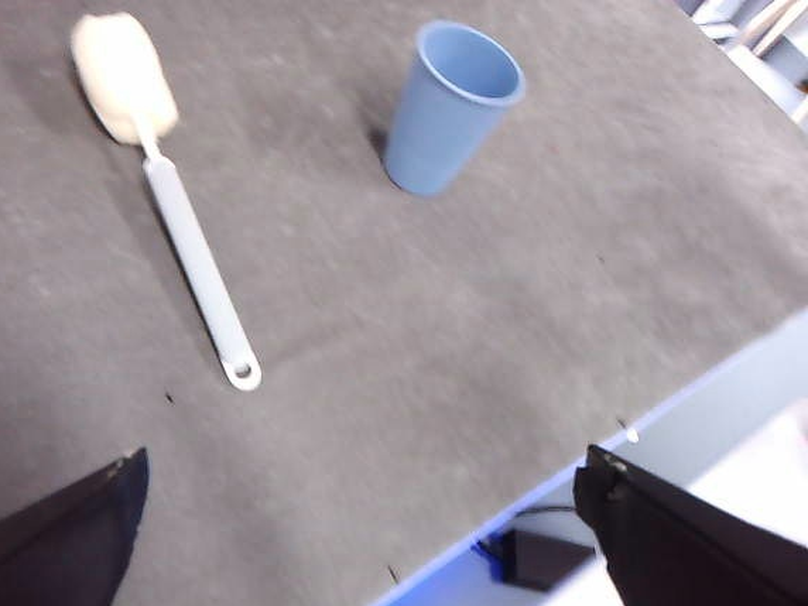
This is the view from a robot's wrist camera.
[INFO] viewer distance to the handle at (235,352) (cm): 38.2
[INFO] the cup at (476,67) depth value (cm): 48.9
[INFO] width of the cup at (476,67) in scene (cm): 7.1
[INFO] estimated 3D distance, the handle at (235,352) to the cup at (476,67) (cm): 29.0
